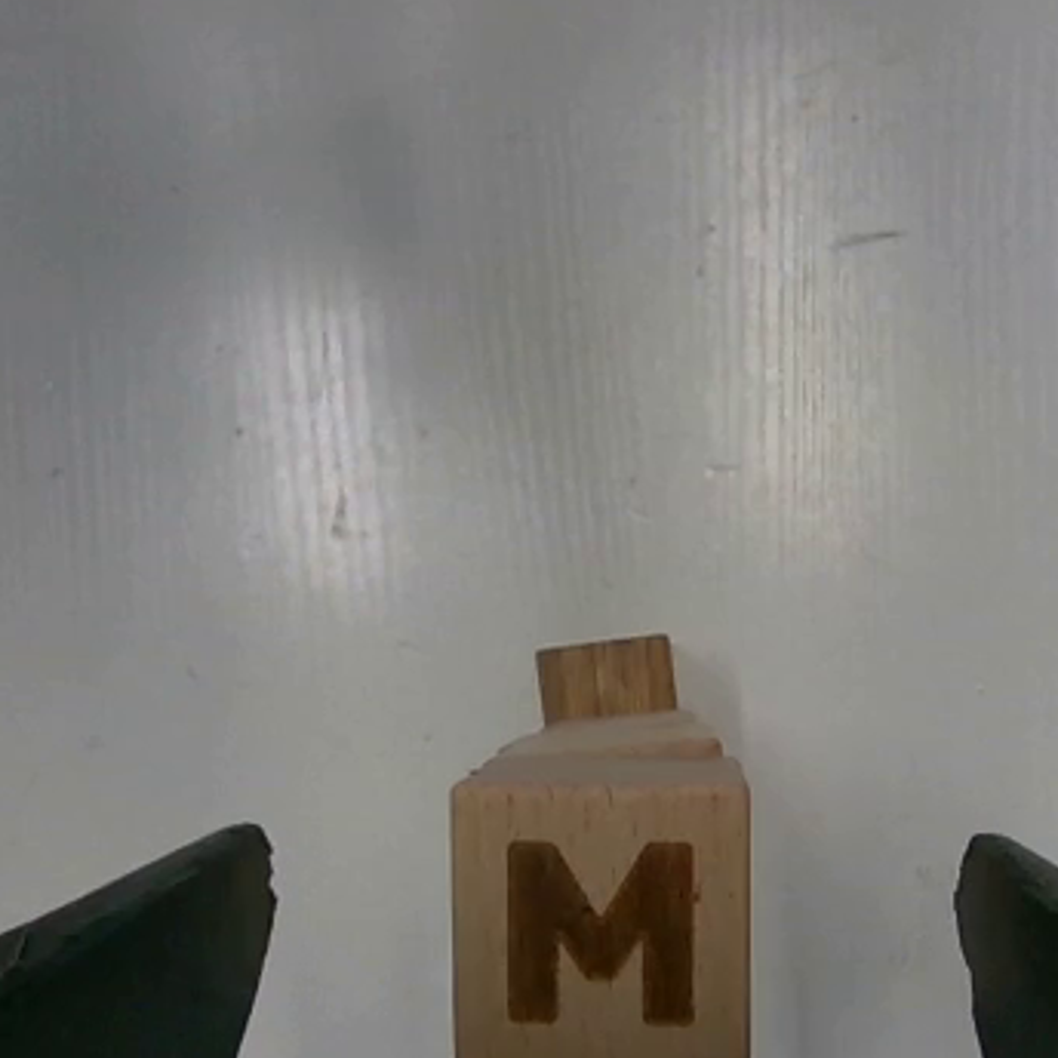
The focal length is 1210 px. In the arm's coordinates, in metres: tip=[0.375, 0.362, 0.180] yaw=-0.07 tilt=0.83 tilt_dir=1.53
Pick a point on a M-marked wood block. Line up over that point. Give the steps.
M-marked wood block: at (601, 835)
Where the gripper would land: (613, 857)
Error right in the image ≈ 0.001 m
Error up in the image ≈ 0.008 m
Image right, in the arm's axes = (cos(yaw), sin(yaw)) = (cos(-0.07), sin(-0.07)) = (0.998, -0.070)
Image up, in the arm's axes = (-sin(yaw), cos(yaw)) = (0.070, 0.998)
Move = error right × image right + error up × image up = 0.001 × (0.998, -0.070) + 0.008 × (0.070, 0.998) = (0.002, 0.008) m
New position = tip + move = (0.375, 0.362) + (0.002, 0.008) = (0.377, 0.370) m
Length of the move = √(0.002² + 0.008²) = 0.008 m
Lined up before moving (within 0.02 m)? 0.008 < 0.02, so yes
